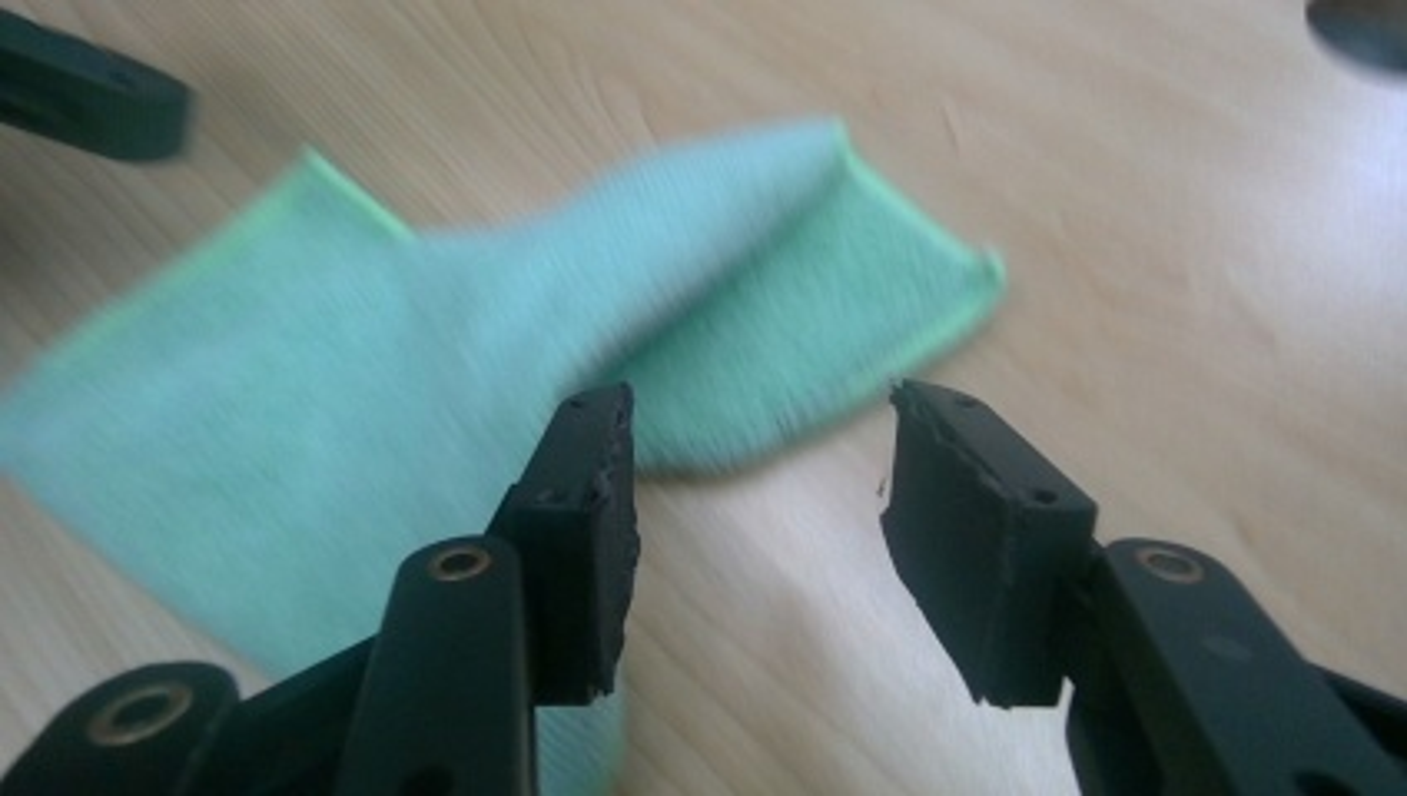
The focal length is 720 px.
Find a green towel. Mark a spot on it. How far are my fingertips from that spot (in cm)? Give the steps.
Where the fingertips would meet: at (759, 439), depth ~ 11.2 cm
Green towel: at (277, 426), depth ~ 18.5 cm
Ahead = object depth - fingertip depth = 18.5 - 11.2 = 7.3 cm
Right of the fingertips ~ -11.8 cm
Down from the fingertips ~ 0.1 cm
Distance = sqrt(ahead**2 + right**2 + down**2) = sqrt(7.3**2 + (-11.8)**2 + 0.1**2) = 13.9 cm
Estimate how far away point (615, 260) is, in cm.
19.5
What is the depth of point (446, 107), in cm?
22.7
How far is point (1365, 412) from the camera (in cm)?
17.3
